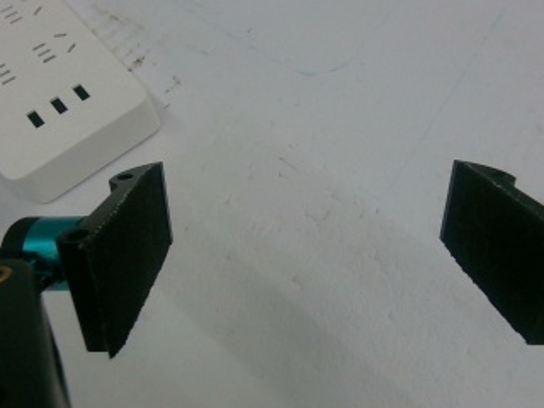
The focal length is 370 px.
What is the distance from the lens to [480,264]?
0.09 metres

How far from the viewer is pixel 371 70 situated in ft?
0.85

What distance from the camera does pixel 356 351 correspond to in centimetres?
18.3

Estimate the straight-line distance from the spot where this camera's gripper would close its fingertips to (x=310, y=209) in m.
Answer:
0.10

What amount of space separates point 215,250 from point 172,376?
2.56 inches

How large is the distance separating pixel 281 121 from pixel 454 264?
0.13m

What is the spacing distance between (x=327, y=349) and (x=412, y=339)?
4.4 centimetres

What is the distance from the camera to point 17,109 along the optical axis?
0.667ft

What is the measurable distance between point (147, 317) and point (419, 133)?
0.643ft

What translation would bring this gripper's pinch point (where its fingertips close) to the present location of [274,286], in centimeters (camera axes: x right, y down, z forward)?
(-0.9, 3.7, 8.3)

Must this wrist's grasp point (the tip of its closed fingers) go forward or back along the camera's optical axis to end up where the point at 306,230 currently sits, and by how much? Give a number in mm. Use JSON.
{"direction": "forward", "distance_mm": 97}

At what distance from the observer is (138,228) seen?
92mm

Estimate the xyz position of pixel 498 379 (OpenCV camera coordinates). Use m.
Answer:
(0.112, 0.086, 0.179)

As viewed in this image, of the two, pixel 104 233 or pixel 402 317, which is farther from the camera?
pixel 402 317

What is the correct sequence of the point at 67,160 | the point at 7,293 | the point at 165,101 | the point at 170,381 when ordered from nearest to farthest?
the point at 7,293
the point at 170,381
the point at 67,160
the point at 165,101

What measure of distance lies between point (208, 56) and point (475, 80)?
0.621 feet

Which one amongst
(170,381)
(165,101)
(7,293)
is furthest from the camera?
(165,101)

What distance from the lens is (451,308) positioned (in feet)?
0.63

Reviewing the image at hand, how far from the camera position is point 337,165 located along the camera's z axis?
227 mm

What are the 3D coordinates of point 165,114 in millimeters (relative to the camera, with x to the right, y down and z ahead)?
(-69, -58, 240)

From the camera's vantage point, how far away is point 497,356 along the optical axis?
18.3cm

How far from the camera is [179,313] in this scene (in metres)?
0.19

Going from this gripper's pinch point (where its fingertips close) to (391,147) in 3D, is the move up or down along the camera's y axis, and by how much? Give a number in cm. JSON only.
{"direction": "up", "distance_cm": 4.3}

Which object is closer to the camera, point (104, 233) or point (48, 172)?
point (104, 233)

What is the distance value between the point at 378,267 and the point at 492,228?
0.379 feet

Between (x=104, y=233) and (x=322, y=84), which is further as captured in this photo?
(x=322, y=84)

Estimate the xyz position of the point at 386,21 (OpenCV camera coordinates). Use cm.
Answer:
(8.8, -14.0, 28.0)
